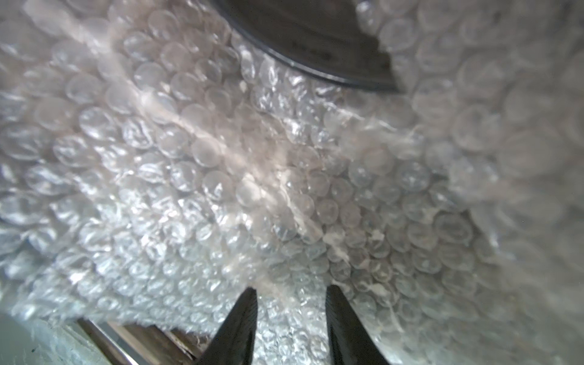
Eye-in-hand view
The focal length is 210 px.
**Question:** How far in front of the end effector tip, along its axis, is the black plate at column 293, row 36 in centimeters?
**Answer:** 1.6

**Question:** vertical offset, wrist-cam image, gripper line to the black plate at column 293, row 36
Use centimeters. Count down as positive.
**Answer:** -9.7

